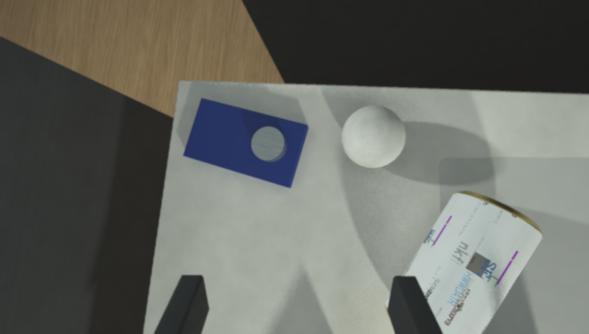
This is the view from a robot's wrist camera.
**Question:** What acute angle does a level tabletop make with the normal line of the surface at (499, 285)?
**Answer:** Around 63 deg.

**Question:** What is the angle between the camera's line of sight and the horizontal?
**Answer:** Around 78 deg.

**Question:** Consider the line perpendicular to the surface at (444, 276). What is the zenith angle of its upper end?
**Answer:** Around 33 deg.

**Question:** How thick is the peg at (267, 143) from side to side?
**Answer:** Around 33mm.

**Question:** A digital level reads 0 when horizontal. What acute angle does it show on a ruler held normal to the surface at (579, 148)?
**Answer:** Around 90 deg.

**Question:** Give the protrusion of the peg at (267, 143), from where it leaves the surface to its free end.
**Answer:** Around 14mm.

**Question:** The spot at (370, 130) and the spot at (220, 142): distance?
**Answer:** Around 157mm.

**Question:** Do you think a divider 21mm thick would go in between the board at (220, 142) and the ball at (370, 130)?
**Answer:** Yes.

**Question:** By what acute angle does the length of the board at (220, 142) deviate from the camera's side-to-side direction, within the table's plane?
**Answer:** Around 17 deg.

